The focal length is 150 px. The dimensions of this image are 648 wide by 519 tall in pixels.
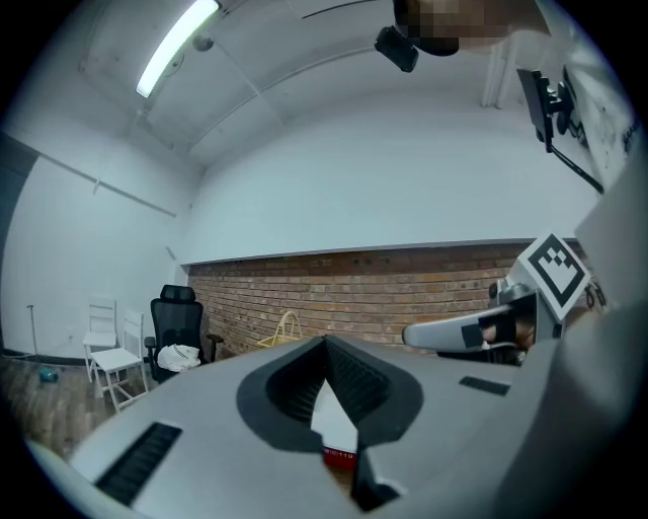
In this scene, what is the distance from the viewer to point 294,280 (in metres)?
1.111

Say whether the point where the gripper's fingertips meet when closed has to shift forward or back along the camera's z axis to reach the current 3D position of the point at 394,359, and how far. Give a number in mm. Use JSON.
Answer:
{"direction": "back", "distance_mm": 50}

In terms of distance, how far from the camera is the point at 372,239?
820mm

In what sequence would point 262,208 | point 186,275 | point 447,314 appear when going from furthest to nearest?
1. point 186,275
2. point 262,208
3. point 447,314

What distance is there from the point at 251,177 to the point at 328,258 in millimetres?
1213

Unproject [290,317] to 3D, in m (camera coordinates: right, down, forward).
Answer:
(-0.233, 0.417, 1.060)

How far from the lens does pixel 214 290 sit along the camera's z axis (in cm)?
146.2

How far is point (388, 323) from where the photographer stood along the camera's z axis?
32.16 inches

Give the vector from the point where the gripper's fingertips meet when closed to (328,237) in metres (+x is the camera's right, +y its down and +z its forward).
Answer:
(0.030, -0.191, 0.812)

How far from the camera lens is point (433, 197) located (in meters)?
0.729

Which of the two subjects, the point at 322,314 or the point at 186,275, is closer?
the point at 322,314

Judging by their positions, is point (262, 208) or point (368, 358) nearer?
point (368, 358)

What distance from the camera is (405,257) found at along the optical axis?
862 mm

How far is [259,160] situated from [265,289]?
137.0 centimetres

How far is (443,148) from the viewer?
74.5 centimetres

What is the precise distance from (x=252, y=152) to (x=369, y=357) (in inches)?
87.07

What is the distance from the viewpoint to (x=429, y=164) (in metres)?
0.768

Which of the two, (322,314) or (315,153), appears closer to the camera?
(322,314)

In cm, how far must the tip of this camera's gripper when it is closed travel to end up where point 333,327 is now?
90.3

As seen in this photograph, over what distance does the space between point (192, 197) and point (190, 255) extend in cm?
115.7

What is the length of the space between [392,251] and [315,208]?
22.70 inches

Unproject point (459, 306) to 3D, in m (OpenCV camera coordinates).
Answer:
(0.780, 0.264, 0.683)

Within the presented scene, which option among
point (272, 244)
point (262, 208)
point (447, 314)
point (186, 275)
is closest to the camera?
point (447, 314)

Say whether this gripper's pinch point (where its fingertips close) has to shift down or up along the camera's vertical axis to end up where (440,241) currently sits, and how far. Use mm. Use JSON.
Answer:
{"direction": "up", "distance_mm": 150}

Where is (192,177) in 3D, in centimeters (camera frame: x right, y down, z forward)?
(-217.7, -139.0, 193.6)

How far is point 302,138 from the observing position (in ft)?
4.146

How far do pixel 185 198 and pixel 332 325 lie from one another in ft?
9.195
